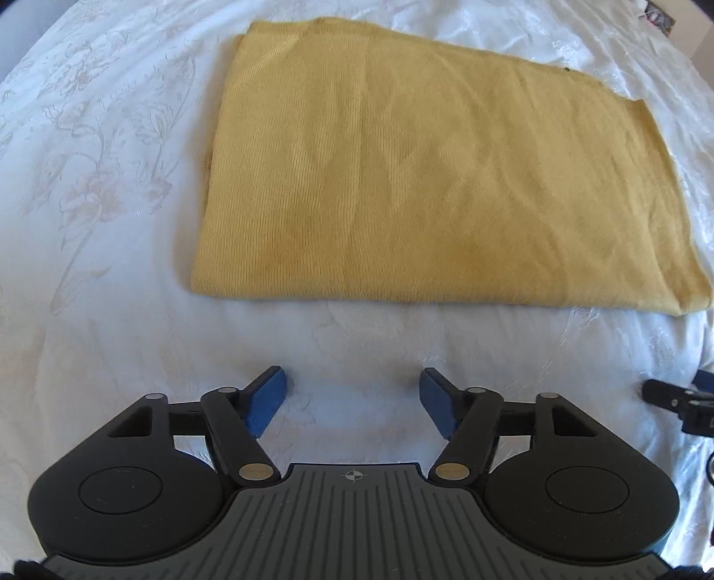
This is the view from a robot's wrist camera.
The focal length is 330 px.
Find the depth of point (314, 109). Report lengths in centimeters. 17.7 centimeters
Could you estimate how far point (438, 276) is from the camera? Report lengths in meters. 0.149 meters
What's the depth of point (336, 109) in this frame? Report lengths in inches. 7.0 inches
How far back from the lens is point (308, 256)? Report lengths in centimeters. 15.1 centimeters
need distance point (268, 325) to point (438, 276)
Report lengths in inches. 3.1 inches
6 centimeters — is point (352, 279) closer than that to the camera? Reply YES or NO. NO
